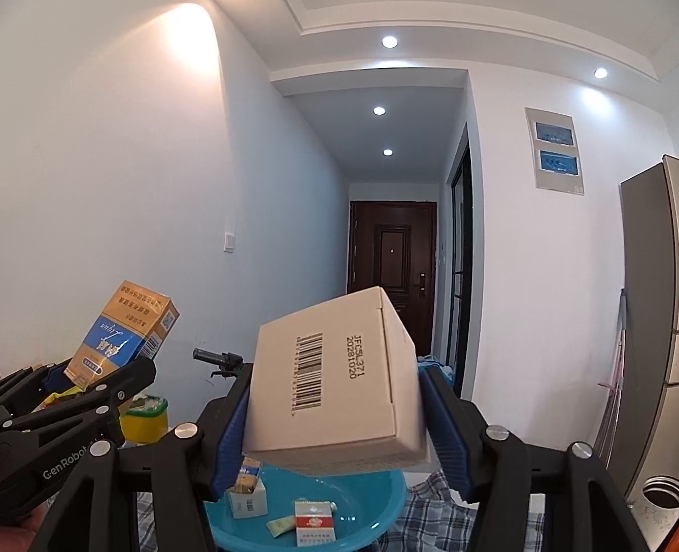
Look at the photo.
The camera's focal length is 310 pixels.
Say the depth of the point at [217, 343]. Give it in millimetres. Number only. -> 1413
Hey, which is nearer the camera, the point at [452, 188] or the plain beige box? -> plain beige box
What's the distance to the point at [389, 328] from the camera position, in millimetres? Number only. -> 88
